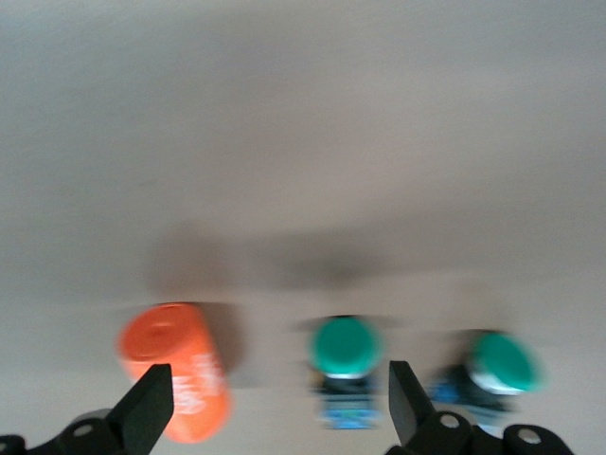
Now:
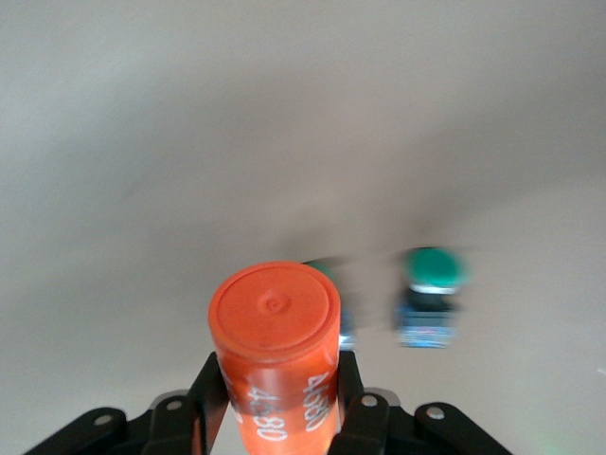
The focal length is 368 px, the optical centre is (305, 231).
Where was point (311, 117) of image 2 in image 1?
[430, 154]
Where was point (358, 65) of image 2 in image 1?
[517, 108]
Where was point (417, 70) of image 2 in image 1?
[584, 135]
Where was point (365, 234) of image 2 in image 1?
[432, 303]
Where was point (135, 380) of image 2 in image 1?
[87, 399]
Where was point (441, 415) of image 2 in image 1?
on the gripper
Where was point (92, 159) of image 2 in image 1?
[114, 129]
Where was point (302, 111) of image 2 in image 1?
[423, 144]
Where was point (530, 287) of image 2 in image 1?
[582, 395]
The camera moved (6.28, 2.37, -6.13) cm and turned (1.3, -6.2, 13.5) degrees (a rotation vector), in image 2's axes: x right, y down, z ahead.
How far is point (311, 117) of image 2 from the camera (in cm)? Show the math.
Same point in image 1: (430, 154)
Lens distortion: small
Without the rotation = (430, 154) rotated by (-1.3, 6.2, -13.5) degrees = (453, 127)
Parallax in x = 453 - 311 = 142 px
Pixels from centre = 453 - 305 = 148 px
Depth = (focal length · move right - pixels from centre · move ahead) / parallax = (368 · 6.28 - 148 · (-6.13)) / 142 = (2311.04 - (-907.24)) / 142 = 3218.28 / 142 = 22.7 cm
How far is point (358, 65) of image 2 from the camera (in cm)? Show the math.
Same point in image 1: (517, 108)
Lens distortion: small
Without the rotation = (517, 108) rotated by (-1.3, 6.2, -13.5) degrees = (534, 56)
Parallax in x = 534 - 358 = 176 px
Pixels from centre = 534 - 305 = 229 px
Depth = (focal length · move right - pixels from centre · move ahead) / parallax = (368 · 6.28 - 229 · (-6.13)) / 176 = (2311.04 - (-1403.77)) / 176 = 3714.81 / 176 = 21.1 cm
